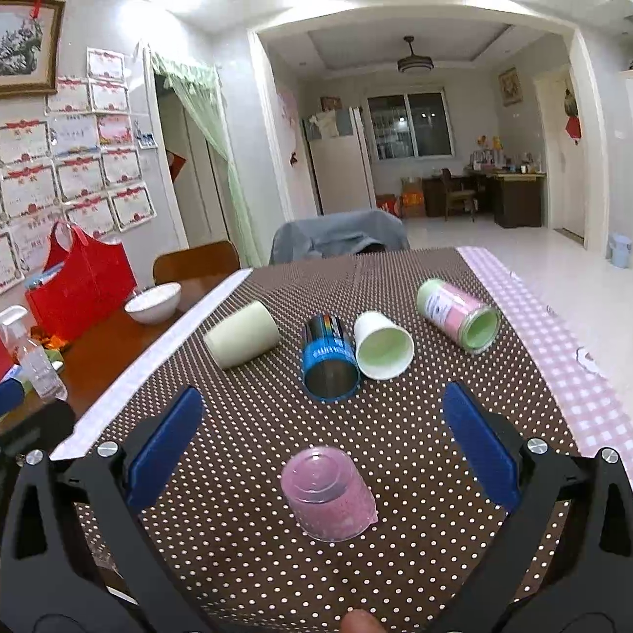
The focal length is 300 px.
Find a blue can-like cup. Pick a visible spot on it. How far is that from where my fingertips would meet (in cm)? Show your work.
Where the fingertips would meet: pixel (324, 384), depth ~ 12.9 cm
Blue can-like cup: pixel (328, 357), depth ~ 33.6 cm
Forward = object depth - fingertip depth = 33.6 - 12.9 = 20.7 cm
Right of the fingertips ~ 0.7 cm
Down from the fingertips ~ 2.7 cm
Distance = sqrt(forward**2 + right**2 + down**2) = sqrt(20.7**2 + 0.7**2 + 2.7**2) = 20.9 cm
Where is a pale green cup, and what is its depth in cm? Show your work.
Position in the image: (243, 340)
Opposite edges: (210, 355), (273, 319)
Apparent span = sqrt((273 - 210)**2 + (355 - 319)**2) = 73 px
Physical span ~ 11.1 cm
Depth = focal length * physical span / apparent span = 300 * 11.1 / 73 = 45.6 cm
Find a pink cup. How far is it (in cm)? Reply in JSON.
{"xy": [328, 494], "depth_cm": 17.5}
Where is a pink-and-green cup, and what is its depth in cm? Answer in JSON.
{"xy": [460, 314], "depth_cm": 37.2}
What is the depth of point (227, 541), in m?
0.193
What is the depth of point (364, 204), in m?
3.907
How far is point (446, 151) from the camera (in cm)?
440.7
